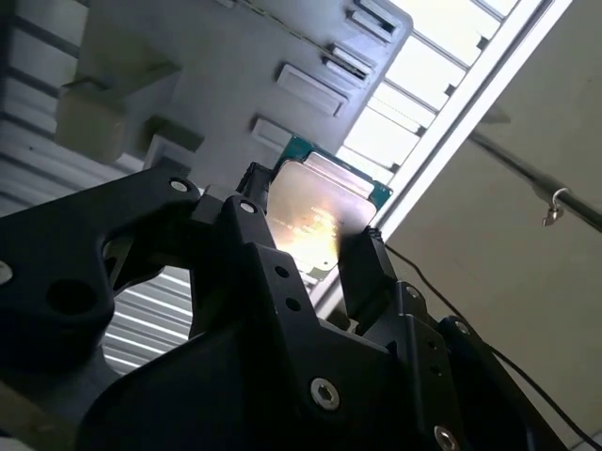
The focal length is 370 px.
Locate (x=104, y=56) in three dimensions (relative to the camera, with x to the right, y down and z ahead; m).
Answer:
(-0.152, -0.131, 0.287)

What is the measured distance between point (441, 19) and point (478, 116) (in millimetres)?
87

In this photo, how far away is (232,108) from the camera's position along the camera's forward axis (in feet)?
1.01

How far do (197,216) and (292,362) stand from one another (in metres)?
0.05

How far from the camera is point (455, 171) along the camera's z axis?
121.7 centimetres

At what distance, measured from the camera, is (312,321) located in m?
0.08

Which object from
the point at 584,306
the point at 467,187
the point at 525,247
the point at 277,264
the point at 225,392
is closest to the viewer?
the point at 225,392

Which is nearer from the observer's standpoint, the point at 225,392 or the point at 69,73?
the point at 225,392

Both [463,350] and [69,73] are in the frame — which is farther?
[69,73]

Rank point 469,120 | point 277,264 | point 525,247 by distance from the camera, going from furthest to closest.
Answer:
point 525,247 > point 469,120 > point 277,264

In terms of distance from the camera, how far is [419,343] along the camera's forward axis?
0.09 metres

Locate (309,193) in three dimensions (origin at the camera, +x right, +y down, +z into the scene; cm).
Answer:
(0.4, -1.2, 13.8)

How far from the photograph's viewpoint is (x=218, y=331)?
75mm

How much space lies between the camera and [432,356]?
0.09 meters

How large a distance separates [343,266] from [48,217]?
0.351 ft

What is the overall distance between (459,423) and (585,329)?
2027 mm

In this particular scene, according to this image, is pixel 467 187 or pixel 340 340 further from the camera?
pixel 467 187

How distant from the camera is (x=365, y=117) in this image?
1.051 ft

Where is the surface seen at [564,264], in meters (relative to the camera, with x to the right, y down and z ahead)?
(1.021, 0.154, 1.421)

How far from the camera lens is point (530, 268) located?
1430 mm

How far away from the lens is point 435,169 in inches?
13.55

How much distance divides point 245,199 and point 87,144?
0.375 feet

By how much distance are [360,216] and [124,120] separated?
0.405ft
